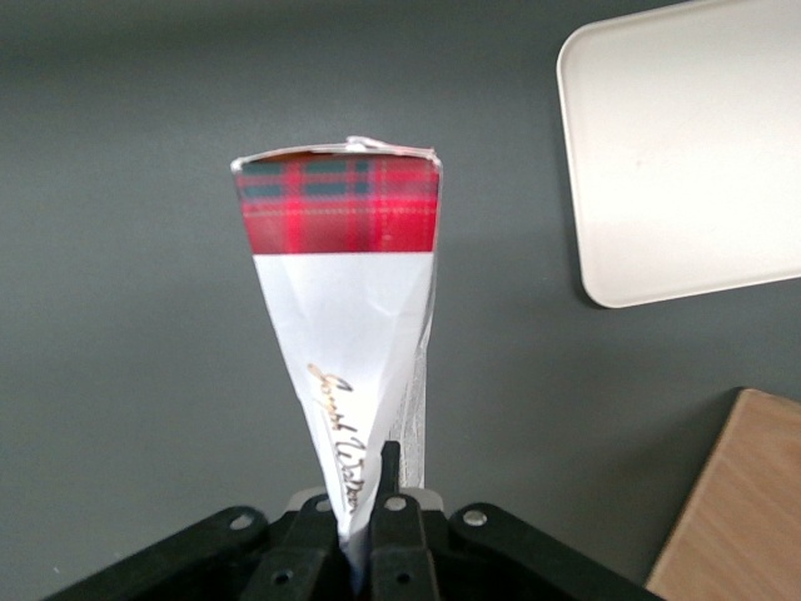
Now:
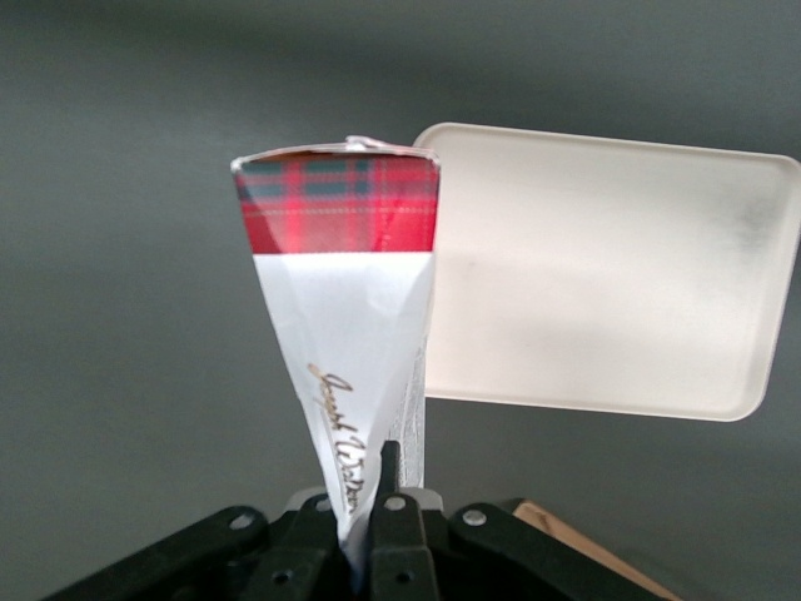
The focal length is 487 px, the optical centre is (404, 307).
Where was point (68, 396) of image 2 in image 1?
[279, 396]
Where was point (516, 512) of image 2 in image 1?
[740, 401]
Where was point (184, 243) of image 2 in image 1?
hidden
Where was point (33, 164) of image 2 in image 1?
[200, 188]
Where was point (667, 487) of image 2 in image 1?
out of view
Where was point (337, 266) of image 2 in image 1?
moved
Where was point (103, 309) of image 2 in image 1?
hidden
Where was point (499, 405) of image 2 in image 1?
[698, 297]
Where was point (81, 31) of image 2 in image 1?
[216, 49]
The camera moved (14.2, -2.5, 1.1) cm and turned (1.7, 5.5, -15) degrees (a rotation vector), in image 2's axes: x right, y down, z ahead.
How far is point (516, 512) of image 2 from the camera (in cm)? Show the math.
Match in image 1: (740, 401)
Lens distortion: small
Without the rotation = (740, 401) rotated by (-1.7, -5.5, 15) degrees = (643, 484)
Shift in x = 643 - 516 = 127 px
Pixels from centre = 643 - 404 = 239 px
Depth = (focal length · move right - pixels from centre · move ahead) / shift = (487 · 14.2 - 239 · 1.1) / 127 = (6915.4 - 262.9) / 127 = 6652.5 / 127 = 52.4 cm
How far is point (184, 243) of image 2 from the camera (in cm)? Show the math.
Match in image 1: hidden, so can't triangulate
Estimated depth ≈ 47.8 cm
